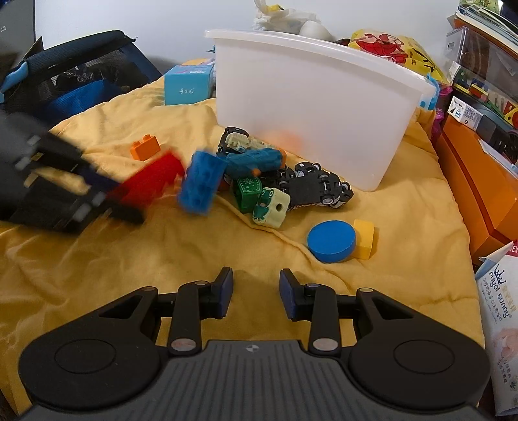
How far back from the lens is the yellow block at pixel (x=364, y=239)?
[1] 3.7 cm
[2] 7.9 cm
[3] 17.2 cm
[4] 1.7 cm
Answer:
[3]
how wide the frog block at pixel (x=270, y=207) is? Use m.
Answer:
0.024 m.
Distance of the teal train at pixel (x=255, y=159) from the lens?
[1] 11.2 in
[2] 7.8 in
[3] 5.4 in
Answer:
[2]
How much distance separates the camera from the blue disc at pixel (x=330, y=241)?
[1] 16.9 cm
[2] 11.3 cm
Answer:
[1]
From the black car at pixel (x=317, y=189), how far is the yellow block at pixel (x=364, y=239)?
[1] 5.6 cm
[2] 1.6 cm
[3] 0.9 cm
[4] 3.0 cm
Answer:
[1]
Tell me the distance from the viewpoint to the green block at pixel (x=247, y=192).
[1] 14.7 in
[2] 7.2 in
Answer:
[2]
